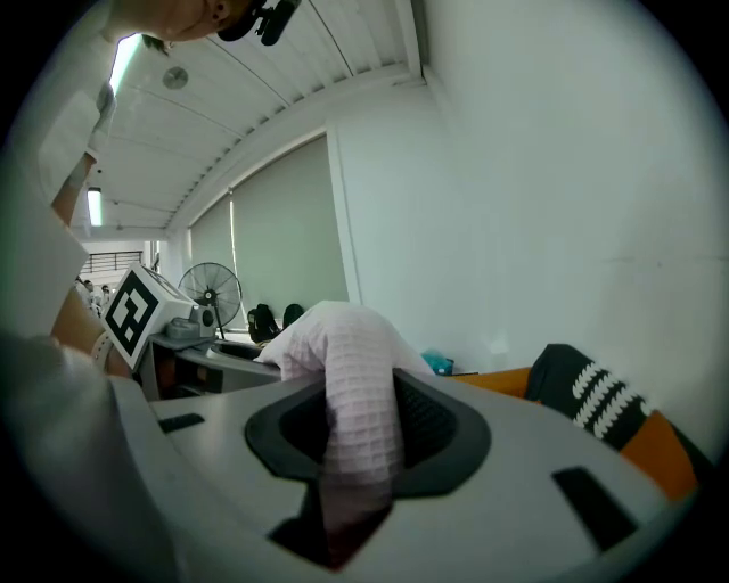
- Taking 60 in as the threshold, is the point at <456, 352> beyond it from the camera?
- nope
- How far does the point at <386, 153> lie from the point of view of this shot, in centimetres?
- 114.8 cm, roughly.
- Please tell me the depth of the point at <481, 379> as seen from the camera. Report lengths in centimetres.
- 49.9 cm, roughly.
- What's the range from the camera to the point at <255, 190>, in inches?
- I'd say 71.9 in.
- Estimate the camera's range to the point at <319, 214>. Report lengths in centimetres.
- Approximately 157.8 cm.
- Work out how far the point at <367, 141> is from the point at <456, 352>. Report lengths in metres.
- About 1.822 m, straight-line.
